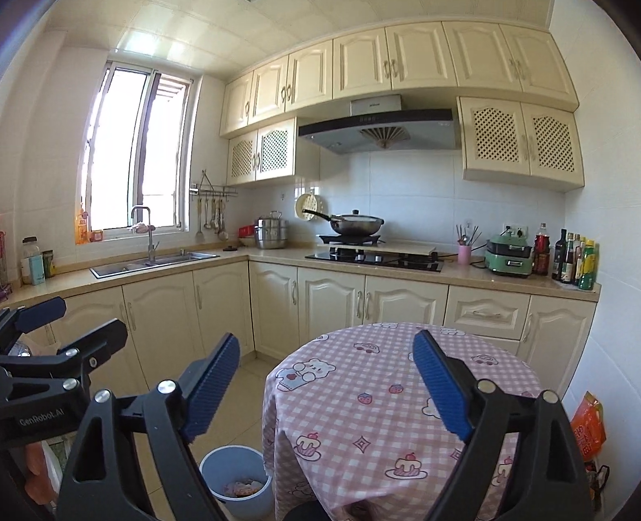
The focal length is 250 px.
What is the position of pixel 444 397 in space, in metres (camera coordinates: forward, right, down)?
(0.080, 0.049, 0.054)

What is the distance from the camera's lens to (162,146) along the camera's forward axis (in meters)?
1.569

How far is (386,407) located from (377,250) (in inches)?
38.86

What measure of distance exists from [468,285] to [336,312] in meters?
0.684

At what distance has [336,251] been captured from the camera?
1569mm

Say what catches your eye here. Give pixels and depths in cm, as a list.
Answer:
- bench (364, 387): 42.4 cm

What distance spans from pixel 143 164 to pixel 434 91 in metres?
1.949

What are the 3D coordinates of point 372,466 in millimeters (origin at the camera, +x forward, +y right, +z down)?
(236, 66, 263)

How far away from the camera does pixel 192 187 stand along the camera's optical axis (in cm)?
174.9

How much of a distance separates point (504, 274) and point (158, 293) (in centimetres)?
169.6

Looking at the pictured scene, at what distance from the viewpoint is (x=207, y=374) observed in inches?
3.33

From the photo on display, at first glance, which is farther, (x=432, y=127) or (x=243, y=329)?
(x=243, y=329)

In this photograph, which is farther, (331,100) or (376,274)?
(331,100)

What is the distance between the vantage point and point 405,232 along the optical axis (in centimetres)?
161.5

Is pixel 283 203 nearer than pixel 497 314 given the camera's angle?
No

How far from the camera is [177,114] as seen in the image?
63.08 inches

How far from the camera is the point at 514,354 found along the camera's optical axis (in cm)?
84.0

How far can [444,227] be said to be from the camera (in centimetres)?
147.3
